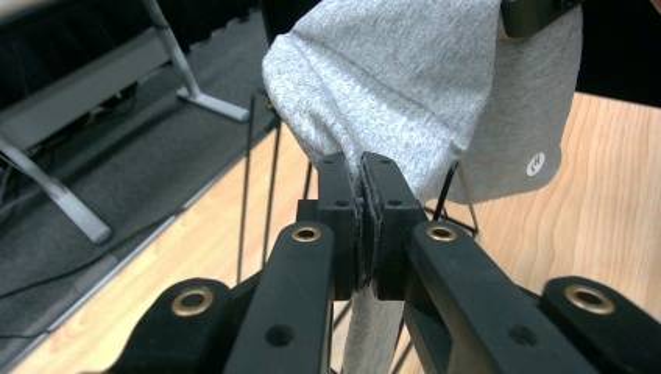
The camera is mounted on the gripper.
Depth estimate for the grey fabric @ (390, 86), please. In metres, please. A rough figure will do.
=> Looks like 0.16 metres.
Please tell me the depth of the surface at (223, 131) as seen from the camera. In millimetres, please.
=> It's roughly 1594 millimetres from the lens.
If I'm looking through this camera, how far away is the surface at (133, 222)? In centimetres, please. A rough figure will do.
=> Estimated at 129 centimetres.
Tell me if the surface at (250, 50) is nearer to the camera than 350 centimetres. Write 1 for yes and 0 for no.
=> 1
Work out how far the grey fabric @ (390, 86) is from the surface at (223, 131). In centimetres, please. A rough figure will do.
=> My estimate is 154 centimetres.
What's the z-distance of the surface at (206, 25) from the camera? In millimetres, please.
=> The camera is 2105 millimetres from the surface at (206, 25).
